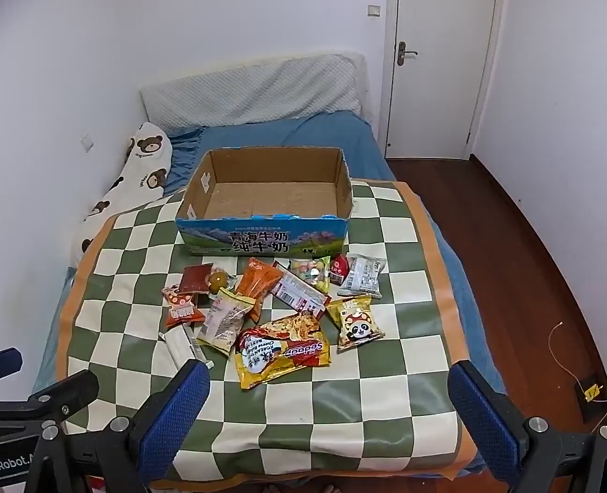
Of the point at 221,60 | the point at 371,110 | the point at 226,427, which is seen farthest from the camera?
the point at 371,110

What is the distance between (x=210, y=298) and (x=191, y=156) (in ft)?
4.137

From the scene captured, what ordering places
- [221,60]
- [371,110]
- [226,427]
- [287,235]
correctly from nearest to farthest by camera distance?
[226,427] → [287,235] → [221,60] → [371,110]

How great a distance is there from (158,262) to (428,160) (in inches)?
88.49

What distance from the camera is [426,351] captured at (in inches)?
16.77

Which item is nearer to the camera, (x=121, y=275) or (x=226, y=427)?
(x=226, y=427)

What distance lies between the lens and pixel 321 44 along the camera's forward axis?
1.550m

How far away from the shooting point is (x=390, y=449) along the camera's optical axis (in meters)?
0.320

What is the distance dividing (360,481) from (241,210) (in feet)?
3.348

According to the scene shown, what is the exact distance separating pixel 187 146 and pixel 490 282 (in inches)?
76.59

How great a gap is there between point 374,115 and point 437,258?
1.709 m

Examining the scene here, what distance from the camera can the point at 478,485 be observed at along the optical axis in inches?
26.92

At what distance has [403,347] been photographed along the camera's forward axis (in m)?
0.438

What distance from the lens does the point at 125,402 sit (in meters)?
0.387

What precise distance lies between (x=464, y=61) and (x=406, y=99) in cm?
58.5

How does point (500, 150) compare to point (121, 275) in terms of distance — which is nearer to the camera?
point (121, 275)

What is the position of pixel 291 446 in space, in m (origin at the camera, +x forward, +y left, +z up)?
(0.338, 0.022, -0.279)

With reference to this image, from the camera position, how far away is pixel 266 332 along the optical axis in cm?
46.5

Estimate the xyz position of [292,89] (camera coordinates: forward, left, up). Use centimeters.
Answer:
(168.2, 8.8, 102.1)

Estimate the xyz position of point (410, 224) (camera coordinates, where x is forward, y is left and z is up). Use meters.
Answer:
(0.623, -0.239, 0.054)

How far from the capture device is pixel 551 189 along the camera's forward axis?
1.319m

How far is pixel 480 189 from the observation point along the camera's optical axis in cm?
191.8

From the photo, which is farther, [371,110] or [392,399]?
[371,110]
